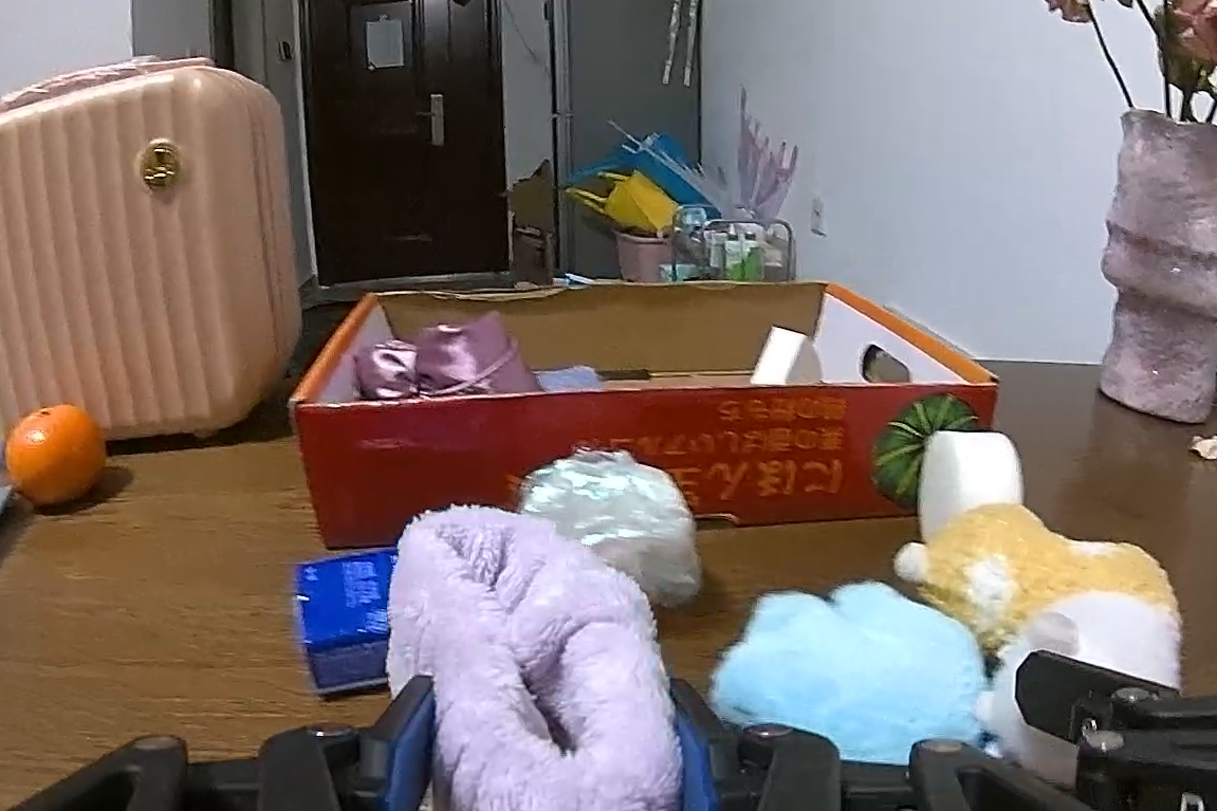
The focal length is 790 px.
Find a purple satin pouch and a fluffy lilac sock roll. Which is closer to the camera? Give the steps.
Purple satin pouch: pixel (441, 360), depth ≈ 37.6 cm
Fluffy lilac sock roll: pixel (530, 695), depth ≈ 14.2 cm
Depths: 14.2 < 37.6
Closer to the camera: fluffy lilac sock roll
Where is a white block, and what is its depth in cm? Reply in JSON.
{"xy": [785, 354], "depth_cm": 40.3}
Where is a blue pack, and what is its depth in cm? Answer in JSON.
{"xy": [344, 621], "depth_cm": 25.9}
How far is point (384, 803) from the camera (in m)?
0.10
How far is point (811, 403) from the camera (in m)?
0.33
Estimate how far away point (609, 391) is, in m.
0.32
